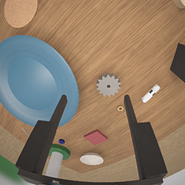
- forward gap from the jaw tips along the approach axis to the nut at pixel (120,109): 10.2 centimeters.
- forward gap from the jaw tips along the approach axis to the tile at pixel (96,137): 9.7 centimeters.
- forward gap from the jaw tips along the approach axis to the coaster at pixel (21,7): 10.0 centimeters.
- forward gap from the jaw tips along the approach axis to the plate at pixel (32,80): 10.1 centimeters.
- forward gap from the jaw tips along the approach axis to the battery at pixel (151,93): 9.2 centimeters.
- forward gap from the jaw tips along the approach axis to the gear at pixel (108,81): 8.9 centimeters.
